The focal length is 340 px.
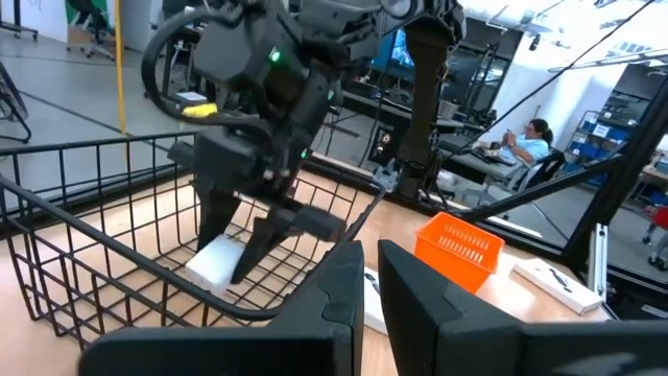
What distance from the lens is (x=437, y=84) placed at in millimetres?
576

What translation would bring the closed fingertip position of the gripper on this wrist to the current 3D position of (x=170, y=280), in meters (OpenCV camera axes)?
(-0.087, 0.022, 0.046)

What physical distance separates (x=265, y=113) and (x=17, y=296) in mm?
244

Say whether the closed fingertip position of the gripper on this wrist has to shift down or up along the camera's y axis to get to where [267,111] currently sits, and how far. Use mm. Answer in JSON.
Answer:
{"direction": "up", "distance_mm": 86}

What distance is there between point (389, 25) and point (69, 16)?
233.36 inches

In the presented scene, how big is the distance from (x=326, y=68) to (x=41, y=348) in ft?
0.991

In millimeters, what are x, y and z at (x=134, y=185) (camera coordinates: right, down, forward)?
(-268, -8, 445)

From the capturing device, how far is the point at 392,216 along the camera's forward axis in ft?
2.173

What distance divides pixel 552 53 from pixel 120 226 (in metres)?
4.869

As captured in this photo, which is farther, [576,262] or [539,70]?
[539,70]

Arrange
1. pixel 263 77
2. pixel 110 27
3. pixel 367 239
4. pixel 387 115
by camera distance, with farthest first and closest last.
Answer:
pixel 110 27 → pixel 387 115 → pixel 367 239 → pixel 263 77

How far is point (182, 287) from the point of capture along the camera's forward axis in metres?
0.156

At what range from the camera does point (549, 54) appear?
399.2 cm

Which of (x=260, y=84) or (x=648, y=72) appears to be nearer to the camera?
(x=260, y=84)

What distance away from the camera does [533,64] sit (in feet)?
13.303

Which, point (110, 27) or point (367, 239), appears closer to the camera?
point (367, 239)

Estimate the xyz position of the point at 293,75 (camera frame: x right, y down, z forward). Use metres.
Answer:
(-0.034, -0.093, 0.271)

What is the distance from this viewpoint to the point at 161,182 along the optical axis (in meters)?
0.495

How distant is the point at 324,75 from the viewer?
0.988ft

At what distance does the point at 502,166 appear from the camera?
122.7cm

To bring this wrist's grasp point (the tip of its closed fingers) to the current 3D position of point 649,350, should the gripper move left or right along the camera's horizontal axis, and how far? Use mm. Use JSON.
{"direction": "right", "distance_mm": 22}

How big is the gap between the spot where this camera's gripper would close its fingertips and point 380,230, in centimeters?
48.3

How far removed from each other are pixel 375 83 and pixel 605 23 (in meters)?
3.964

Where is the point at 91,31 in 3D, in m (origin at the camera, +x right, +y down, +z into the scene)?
(-3.423, -2.225, 4.665)

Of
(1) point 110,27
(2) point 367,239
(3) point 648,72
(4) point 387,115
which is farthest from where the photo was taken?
(1) point 110,27

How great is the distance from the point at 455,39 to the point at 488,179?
0.796 metres

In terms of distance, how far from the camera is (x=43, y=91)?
311.4cm
